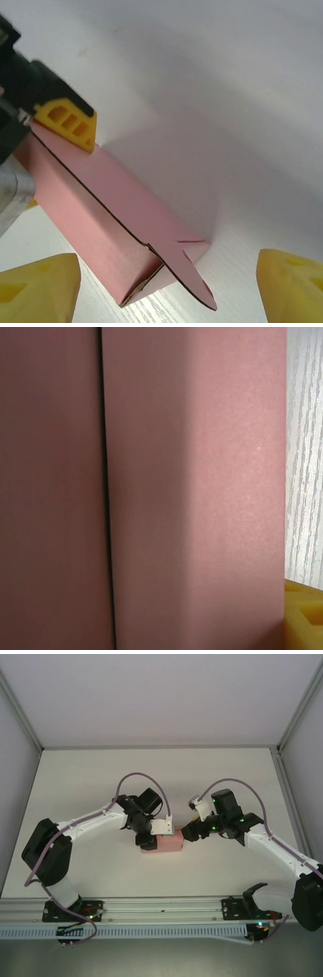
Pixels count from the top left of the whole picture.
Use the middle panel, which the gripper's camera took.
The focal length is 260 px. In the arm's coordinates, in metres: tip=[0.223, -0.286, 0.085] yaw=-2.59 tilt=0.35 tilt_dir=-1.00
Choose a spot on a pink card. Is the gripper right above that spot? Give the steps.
Pink card: at (183, 489)
Going straight down, the gripper lands at: (199, 586)
Gap right in the image ~ -0.002 m
Gap up in the image ~ 0.038 m
Image right, in the arm's axes = (cos(yaw), sin(yaw)) = (cos(-2.59), sin(-2.59)) = (-0.852, -0.524)
Image up, in the arm's axes = (-sin(yaw), cos(yaw)) = (0.524, -0.852)
Move = gap right * image right + gap up * image up = -0.002 * (-0.852, -0.524) + 0.038 * (0.524, -0.852) = (0.022, -0.031) m
Goal = tip + move = (0.223, -0.286) + (0.022, -0.031) = (0.245, -0.317) m
Distance to move = sqrt(0.022**2 + (-0.031)**2) = 0.038 m
Lined up (within 0.02 m)? 0.038 >= 0.02, so no
